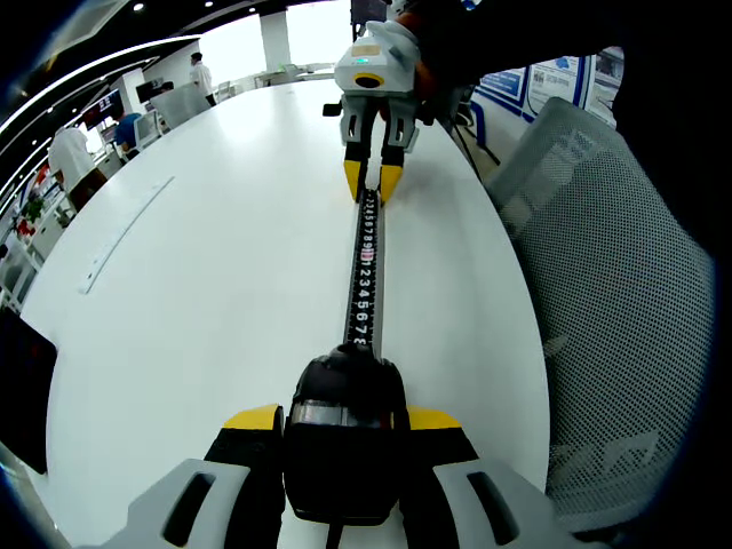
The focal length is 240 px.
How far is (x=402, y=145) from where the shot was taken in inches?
8.64

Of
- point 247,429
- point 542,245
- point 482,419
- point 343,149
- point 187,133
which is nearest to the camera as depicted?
point 247,429

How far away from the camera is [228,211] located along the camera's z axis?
0.921 ft

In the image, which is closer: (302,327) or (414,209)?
(302,327)

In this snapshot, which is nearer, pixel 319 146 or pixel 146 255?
pixel 146 255

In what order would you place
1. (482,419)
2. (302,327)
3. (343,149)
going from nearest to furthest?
(482,419) → (302,327) → (343,149)

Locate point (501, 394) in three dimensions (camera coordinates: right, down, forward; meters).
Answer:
(0.112, 0.080, 0.147)

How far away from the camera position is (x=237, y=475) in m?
0.050

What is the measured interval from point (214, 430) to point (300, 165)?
1.188 ft

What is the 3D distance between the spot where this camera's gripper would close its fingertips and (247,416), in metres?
0.057

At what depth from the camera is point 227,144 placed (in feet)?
1.486

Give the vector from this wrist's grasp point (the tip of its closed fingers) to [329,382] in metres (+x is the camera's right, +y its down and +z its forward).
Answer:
(-0.013, -0.022, -0.027)

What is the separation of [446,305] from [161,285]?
29.9 cm

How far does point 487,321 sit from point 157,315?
320 mm

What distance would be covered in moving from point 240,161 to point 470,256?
0.416 meters

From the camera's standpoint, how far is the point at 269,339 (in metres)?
0.180

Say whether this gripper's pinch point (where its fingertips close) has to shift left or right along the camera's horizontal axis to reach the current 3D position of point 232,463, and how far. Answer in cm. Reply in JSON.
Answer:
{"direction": "left", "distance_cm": 4.2}

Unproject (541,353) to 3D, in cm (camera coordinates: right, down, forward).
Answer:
(16.5, 5.7, 16.1)

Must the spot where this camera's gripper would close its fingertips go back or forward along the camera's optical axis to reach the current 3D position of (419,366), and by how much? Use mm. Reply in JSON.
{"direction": "forward", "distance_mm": 50}

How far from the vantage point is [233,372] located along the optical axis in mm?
164

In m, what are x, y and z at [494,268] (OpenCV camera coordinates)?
(0.141, -0.021, 0.214)

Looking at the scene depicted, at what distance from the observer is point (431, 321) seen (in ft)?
0.606

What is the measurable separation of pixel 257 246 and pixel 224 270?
43 millimetres

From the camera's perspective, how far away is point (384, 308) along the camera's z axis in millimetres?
193

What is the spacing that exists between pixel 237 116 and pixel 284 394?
0.950 m

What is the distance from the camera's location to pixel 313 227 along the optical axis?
250 mm

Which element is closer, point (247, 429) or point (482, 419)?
point (247, 429)
